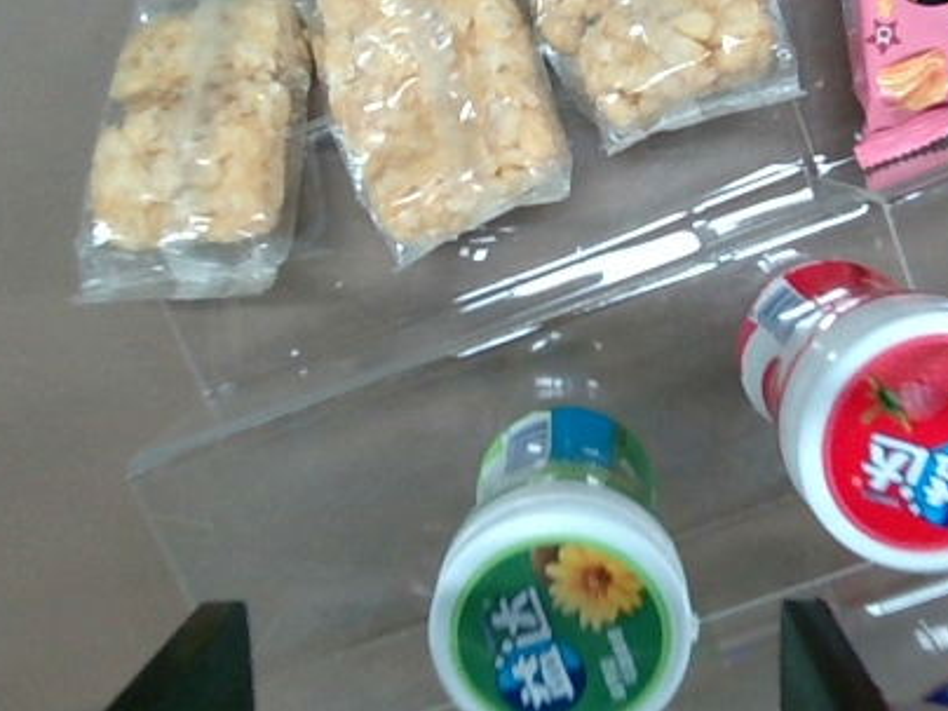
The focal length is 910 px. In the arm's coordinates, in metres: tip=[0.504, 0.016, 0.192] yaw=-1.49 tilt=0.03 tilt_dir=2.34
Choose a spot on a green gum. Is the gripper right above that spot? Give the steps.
Green gum: at (559, 623)
Going straight down, the gripper lands at: (536, 542)
Error right in the image ≈ 0.004 m
Error up in the image ≈ -0.017 m
Image right, in the arm's axes = (cos(yaw), sin(yaw)) = (cos(-1.49), sin(-1.49)) = (0.081, -0.997)
Image up, in the arm's axes = (-sin(yaw), cos(yaw)) = (0.997, 0.081)
Move = error right × image right + error up × image up = 0.004 × (0.081, -0.997) + (-0.017) × (0.997, 0.081) = (-0.017, -0.005) m
Target = tip + move = (0.504, 0.016) + (-0.017, -0.005) = (0.487, 0.011) m
Length of the move = √((-0.017)² + (-0.005)²) = 0.018 m
Lined up (within 0.02 m)? 0.018 < 0.02, so yes
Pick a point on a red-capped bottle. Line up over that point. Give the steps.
Red-capped bottle: at (918, 430)
Going straight down, the gripper lands at: (536, 542)
Error right in the image ≈ 0.076 m
Error up in the image ≈ 0.022 m
Image right, in the arm's axes = (cos(yaw), sin(yaw)) = (cos(-1.49), sin(-1.49)) = (0.081, -0.997)
Image up, in the arm's axes = (-sin(yaw), cos(yaw)) = (0.997, 0.081)
Move = error right × image right + error up × image up = 0.076 × (0.081, -0.997) + 0.022 × (0.997, 0.081) = (0.028, -0.074) m
Target = tip + move = (0.504, 0.016) + (0.028, -0.074) = (0.532, -0.058) m
Length of the move = √(0.028² + (-0.074)²) = 0.079 m
Lined up before moving (within 0.02 m)? 0.079 ≥ 0.02, so no
